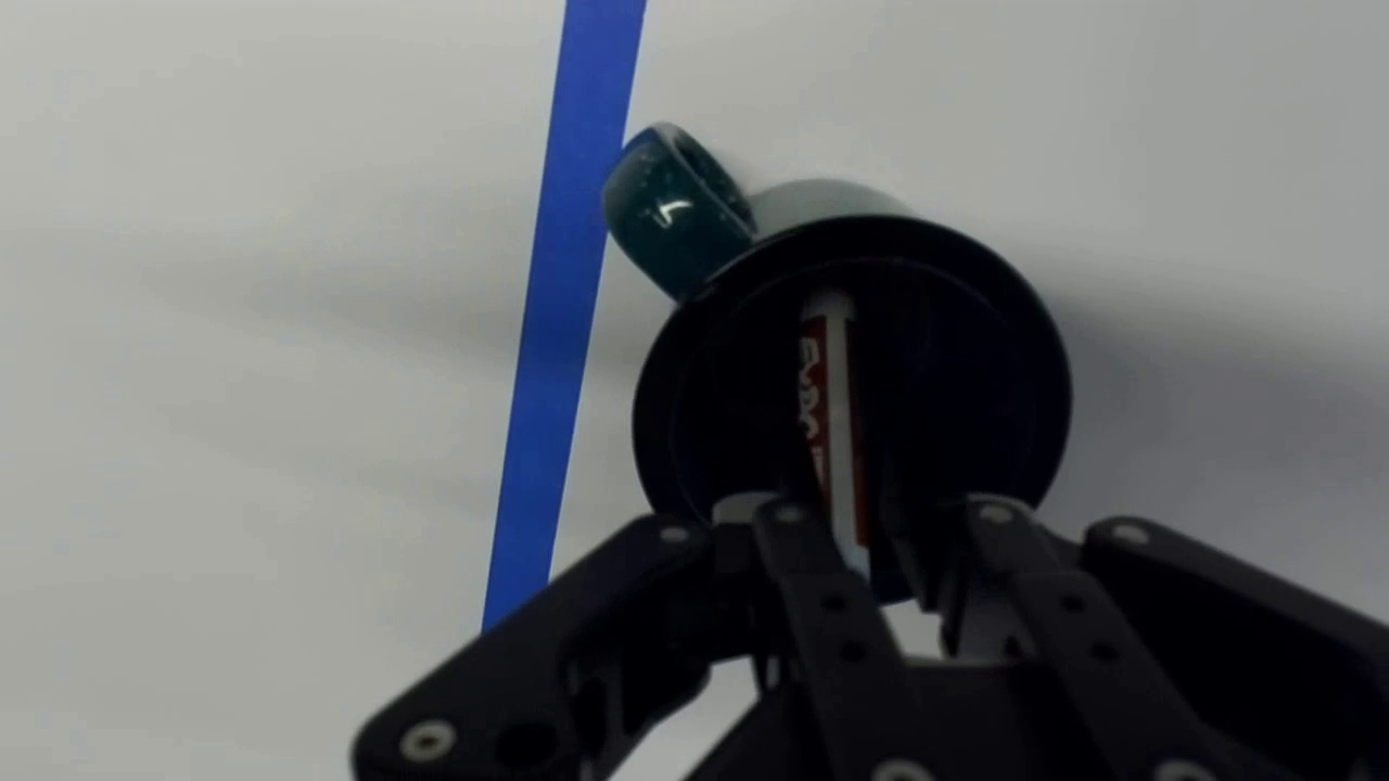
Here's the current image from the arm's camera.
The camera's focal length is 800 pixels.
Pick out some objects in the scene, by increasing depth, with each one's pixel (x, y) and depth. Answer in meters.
1. red and white marker: [829, 422], 0.201 m
2. dark teal mug: [961, 371], 0.205 m
3. blue tape strip: [598, 52], 0.241 m

